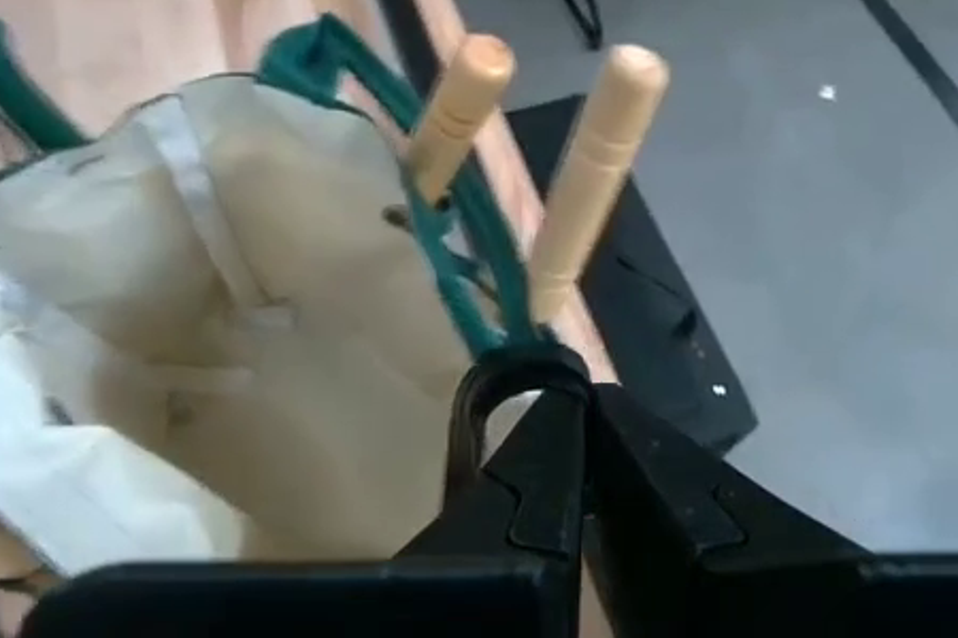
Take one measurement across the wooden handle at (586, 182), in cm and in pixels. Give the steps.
Actual size ≈ 1.7 cm
Edges: (559, 170), (615, 196)
Size in pixels = √((615 − 559)² + (196 − 170)²) = 62 px
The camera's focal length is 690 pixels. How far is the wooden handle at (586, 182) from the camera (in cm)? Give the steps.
Depth = focal length × actual size / size in pixels = 690 × 1.7 / 62 = 18.9 cm
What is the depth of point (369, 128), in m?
0.206
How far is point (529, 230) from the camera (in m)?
0.350
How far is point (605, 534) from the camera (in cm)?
8.8
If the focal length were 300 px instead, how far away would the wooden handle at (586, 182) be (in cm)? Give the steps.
Depth = focal length × actual size / size in pixels = 300 × 1.7 / 62 = 8.2 cm
